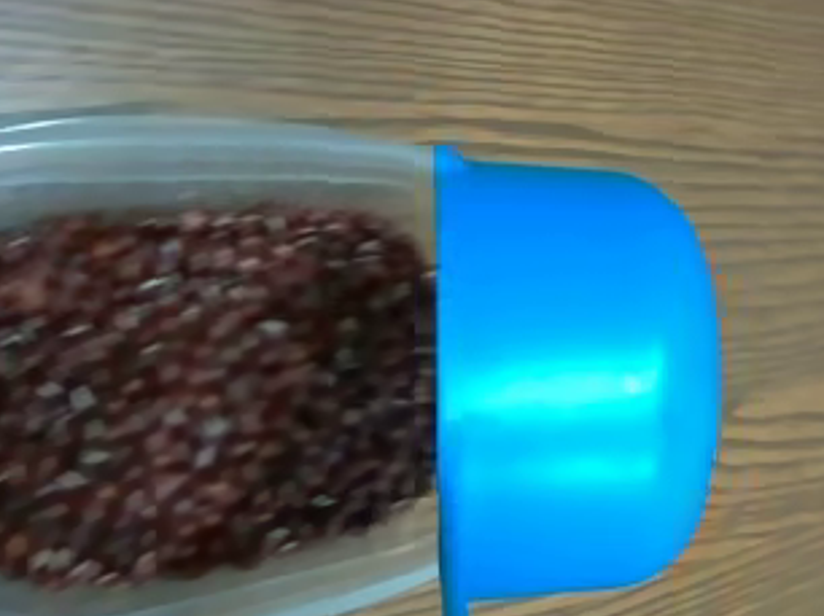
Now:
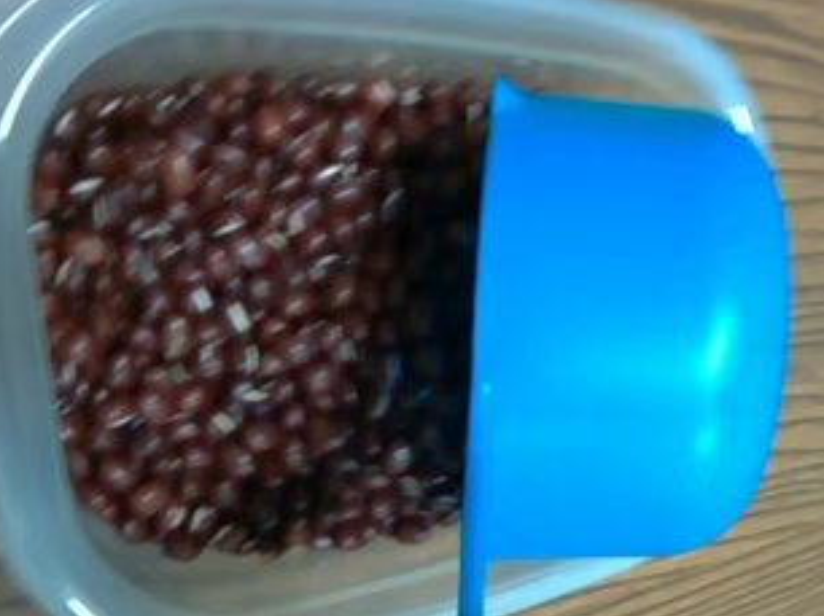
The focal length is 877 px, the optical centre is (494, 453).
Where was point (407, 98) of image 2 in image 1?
[219, 221]
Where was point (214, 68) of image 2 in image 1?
[54, 213]
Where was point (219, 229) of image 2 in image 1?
[65, 333]
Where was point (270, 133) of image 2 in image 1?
[105, 257]
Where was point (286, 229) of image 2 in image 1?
[121, 329]
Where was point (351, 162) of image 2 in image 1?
[173, 275]
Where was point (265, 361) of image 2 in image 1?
[109, 431]
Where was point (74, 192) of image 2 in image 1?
out of view
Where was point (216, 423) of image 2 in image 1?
[69, 481]
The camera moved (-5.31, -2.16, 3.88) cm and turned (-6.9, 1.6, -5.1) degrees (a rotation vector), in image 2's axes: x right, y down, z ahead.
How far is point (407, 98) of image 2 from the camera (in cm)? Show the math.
Match in image 1: (219, 221)
Lens distortion: small
With the camera's turn undone = (219, 221) rotated by (6.9, -1.6, 5.1) degrees = (207, 75)
Disparity in x = 207 - 407 = -200 px
Pixels from centre = 207 - 494 = -287 px
Depth = (focal length * move right - pixels from centre * move ahead) / disparity = (877 * (-5.31) - (-287) * 3.88) / (-200) = (-4656.87 - (-1113.56)) / (-200) = -3543.31 / (-200) = 17.7 cm
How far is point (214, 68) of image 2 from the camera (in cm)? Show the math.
Match in image 1: (54, 213)
Lens distortion: small
With the camera's turn undone = (54, 213) rotated by (6.9, -1.6, 5.1) degrees = (32, 48)
Disparity in x = 32 - 214 = -182 px
Pixels from centre = 32 - 494 = -462 px
Depth = (focal length * move right - pixels from centre * move ahead) / disparity = (877 * (-5.31) - (-462) * 3.88) / (-182) = (-4656.87 - (-1792.56)) / (-182) = -2864.31 / (-182) = 15.7 cm
